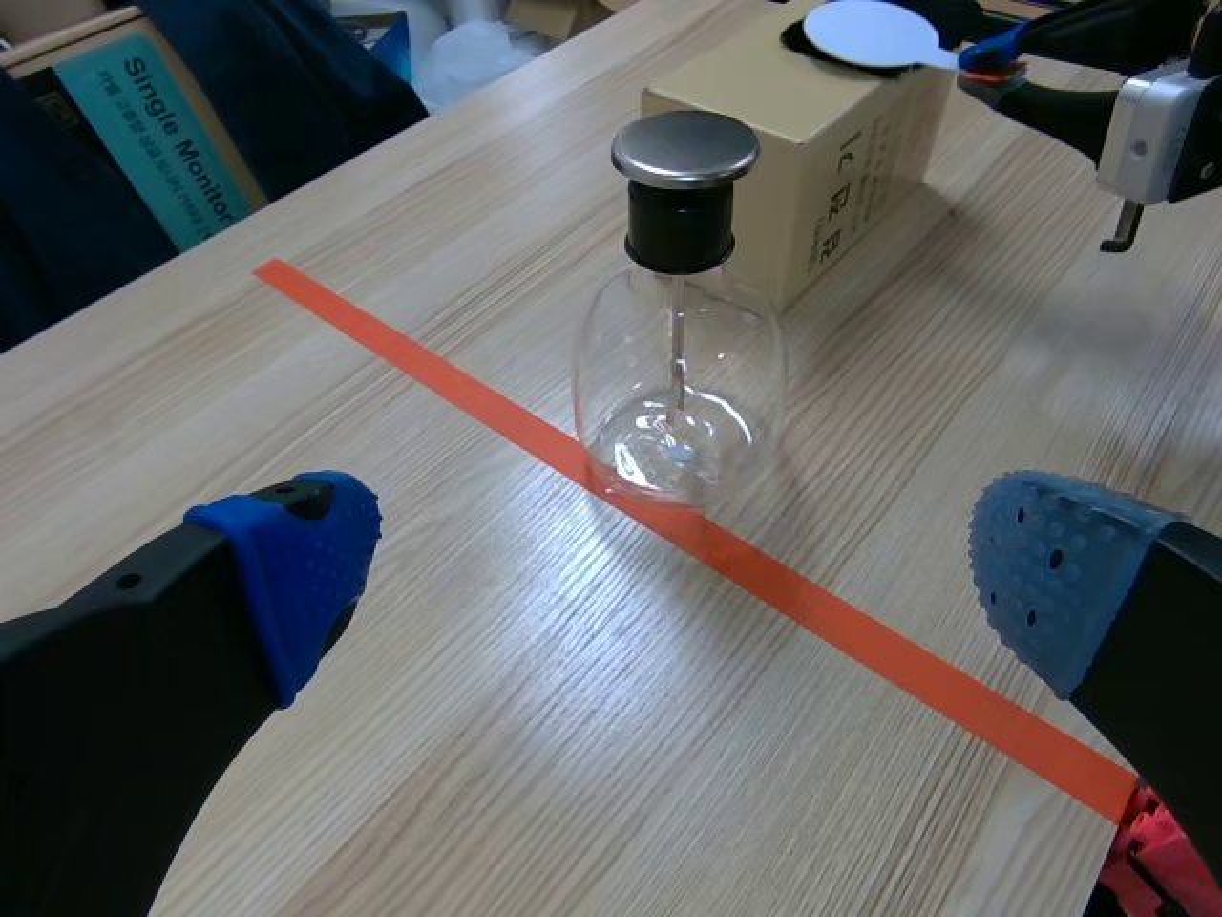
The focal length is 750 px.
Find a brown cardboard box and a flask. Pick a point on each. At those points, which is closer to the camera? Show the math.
Brown cardboard box: pixel (107, 77), depth ≈ 48.8 cm
Flask: pixel (680, 358), depth ≈ 29.7 cm
Compare the depths: 29.7 < 48.8
Closer: flask
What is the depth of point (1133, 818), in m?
0.25
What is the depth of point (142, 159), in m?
0.52
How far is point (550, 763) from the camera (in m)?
0.28
